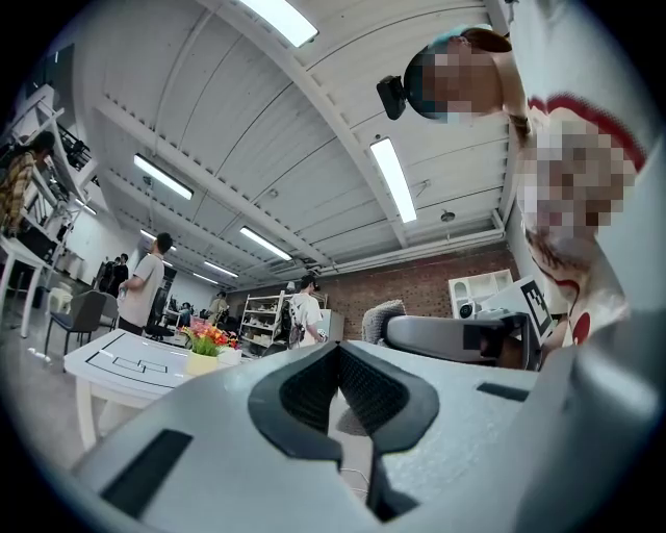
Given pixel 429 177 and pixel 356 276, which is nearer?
pixel 429 177

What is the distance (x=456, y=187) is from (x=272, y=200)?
292.5 cm

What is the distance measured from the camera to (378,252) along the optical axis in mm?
3653

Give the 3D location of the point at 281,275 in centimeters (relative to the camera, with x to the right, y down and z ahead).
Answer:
(-169.0, 33.9, 480.0)

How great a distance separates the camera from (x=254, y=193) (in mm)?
2349

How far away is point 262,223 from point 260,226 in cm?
49.0

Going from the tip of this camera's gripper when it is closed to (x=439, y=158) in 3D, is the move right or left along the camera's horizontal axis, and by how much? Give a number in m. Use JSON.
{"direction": "right", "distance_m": 1.297}

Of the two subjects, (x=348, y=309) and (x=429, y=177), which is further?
(x=348, y=309)

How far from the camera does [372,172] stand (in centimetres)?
172.6

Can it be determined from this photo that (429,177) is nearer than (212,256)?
Yes

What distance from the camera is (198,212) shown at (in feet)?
9.14

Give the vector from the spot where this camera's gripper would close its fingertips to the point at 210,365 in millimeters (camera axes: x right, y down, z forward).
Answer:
(-461, 316, 314)

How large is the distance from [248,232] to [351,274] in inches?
96.47

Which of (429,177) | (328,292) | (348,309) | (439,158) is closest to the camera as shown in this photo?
(439,158)

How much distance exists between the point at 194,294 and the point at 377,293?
6192 mm

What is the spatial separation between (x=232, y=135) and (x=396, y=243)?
3393 mm

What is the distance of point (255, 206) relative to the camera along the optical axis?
2.57 meters

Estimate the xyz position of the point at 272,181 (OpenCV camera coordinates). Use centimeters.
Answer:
(-95.9, -126.7, 214.3)

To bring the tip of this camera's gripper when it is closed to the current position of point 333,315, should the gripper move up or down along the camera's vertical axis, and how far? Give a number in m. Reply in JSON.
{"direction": "down", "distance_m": 0.973}

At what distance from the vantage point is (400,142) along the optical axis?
1467 millimetres

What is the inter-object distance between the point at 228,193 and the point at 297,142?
145.3 cm

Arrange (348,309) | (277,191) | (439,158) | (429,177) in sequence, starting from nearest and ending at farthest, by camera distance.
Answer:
(439,158), (429,177), (277,191), (348,309)

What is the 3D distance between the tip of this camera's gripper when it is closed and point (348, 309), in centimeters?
351.5

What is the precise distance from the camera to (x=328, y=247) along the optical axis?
3.67 meters

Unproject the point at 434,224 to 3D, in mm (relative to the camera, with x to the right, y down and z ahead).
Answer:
(1827, -743, 2572)

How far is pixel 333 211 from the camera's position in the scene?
2641 mm

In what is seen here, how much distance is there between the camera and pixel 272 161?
1835 mm
